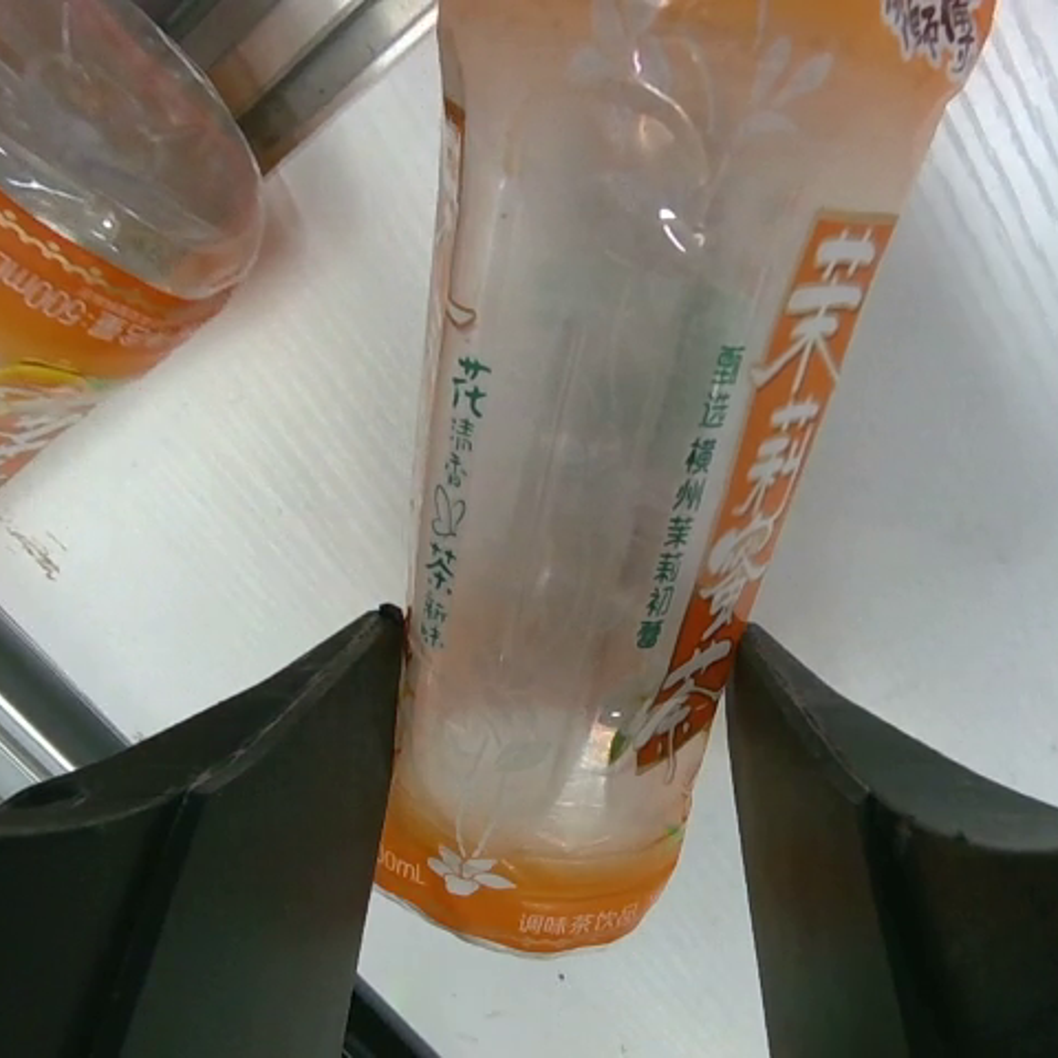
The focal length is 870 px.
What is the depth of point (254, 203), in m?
0.154
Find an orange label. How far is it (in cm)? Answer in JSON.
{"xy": [796, 380], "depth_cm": 10.8}
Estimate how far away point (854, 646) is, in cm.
18.5
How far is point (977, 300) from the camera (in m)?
0.147
